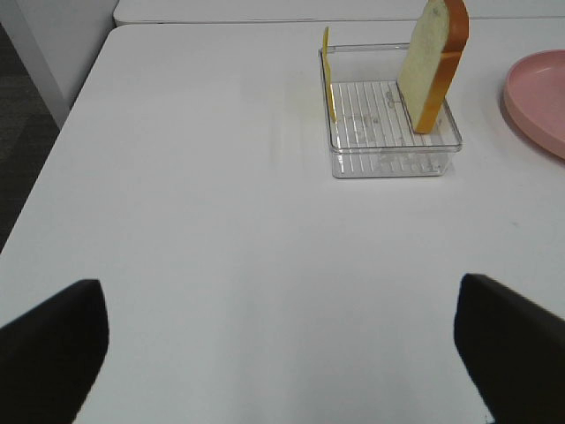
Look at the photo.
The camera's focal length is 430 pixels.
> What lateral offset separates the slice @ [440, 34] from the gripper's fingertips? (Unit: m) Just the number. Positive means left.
-0.168
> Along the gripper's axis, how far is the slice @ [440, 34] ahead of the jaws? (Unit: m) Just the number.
0.372
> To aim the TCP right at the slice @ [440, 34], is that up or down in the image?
up
